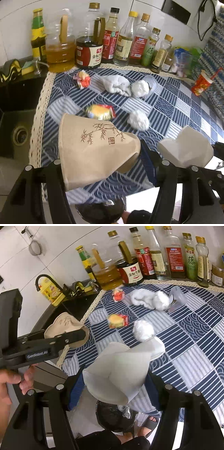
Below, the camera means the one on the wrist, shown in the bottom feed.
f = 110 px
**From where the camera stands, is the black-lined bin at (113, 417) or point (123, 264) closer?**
point (123, 264)

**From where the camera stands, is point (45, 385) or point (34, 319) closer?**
point (34, 319)

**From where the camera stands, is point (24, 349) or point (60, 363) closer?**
point (24, 349)

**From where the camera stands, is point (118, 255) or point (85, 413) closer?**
point (118, 255)

